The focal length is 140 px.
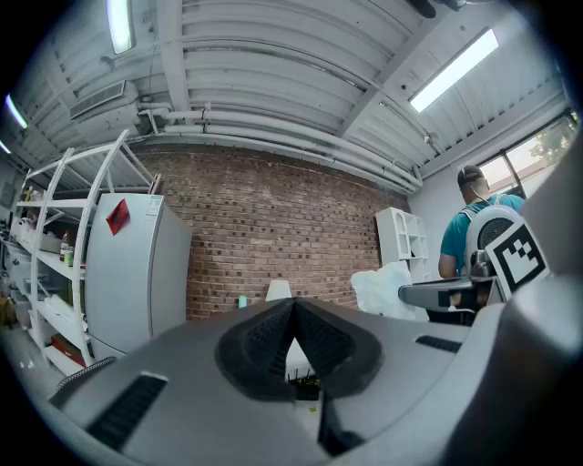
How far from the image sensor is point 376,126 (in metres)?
1.360

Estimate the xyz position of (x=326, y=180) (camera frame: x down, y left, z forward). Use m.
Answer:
(-0.654, -0.428, 1.636)

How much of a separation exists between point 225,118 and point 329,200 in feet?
4.501

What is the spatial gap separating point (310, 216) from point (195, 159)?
136.0 cm

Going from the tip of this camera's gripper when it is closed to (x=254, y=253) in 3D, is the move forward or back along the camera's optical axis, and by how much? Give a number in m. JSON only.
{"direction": "forward", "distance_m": 1.055}

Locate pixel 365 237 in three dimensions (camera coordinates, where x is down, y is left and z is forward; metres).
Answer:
(0.056, -0.930, 1.625)

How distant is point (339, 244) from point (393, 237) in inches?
27.37

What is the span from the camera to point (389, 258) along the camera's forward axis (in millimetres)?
1449

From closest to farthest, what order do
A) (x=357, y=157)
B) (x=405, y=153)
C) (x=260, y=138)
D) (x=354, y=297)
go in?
(x=260, y=138) < (x=354, y=297) < (x=357, y=157) < (x=405, y=153)

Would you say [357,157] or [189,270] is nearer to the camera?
[189,270]

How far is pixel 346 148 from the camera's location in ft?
4.464

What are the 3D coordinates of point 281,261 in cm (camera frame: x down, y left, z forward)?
(26.3, 9.5, 122.4)

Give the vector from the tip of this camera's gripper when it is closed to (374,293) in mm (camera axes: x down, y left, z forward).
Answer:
(39, -117, 70)

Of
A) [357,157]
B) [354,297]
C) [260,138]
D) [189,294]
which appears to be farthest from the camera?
[357,157]

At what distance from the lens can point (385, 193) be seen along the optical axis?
2.040 metres

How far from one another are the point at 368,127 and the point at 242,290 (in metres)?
2.362

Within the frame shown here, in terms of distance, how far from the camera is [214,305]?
0.955m

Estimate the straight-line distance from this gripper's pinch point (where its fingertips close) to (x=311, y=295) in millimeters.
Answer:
1263

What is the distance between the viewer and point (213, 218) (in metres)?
1.113

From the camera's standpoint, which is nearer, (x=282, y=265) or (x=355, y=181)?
(x=282, y=265)

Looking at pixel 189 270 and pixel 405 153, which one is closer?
pixel 189 270

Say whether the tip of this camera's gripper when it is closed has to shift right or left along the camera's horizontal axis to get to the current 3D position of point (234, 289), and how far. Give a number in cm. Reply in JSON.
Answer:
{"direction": "left", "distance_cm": 48.5}

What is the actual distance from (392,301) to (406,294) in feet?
0.076

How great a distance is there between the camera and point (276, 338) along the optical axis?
8.1cm

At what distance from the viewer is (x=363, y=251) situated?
155.7 centimetres

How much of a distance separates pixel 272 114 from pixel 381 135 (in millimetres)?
1474

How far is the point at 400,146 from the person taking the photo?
1.615m
